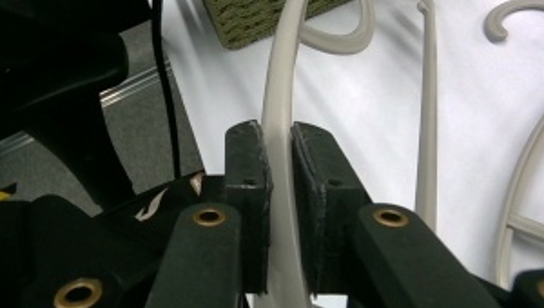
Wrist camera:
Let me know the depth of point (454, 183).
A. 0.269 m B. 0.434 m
A.
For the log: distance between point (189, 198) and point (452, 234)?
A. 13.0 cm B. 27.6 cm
B.
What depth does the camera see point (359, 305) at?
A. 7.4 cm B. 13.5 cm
A.
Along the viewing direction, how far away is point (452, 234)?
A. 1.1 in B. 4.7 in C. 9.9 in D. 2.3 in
C.
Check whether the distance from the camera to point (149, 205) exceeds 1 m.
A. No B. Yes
A.
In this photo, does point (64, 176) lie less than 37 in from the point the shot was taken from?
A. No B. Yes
A.
